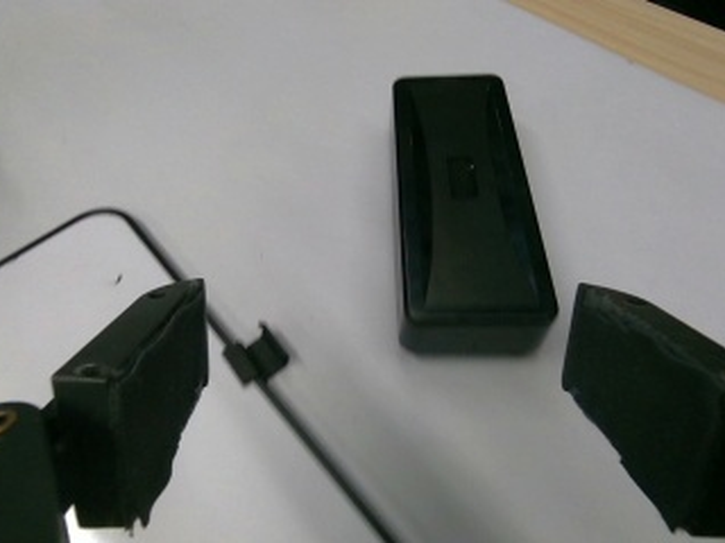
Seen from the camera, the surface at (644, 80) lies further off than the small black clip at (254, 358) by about 76 millimetres.
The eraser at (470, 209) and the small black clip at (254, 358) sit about 94 millimetres from each other.
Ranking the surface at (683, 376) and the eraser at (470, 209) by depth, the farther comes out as the eraser at (470, 209).
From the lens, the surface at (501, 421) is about 163 millimetres away.
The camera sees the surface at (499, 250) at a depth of 169 millimetres.
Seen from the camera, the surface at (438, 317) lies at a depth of 158 millimetres.
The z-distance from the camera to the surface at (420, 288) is 162 millimetres.
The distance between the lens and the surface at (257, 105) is 257 millimetres.
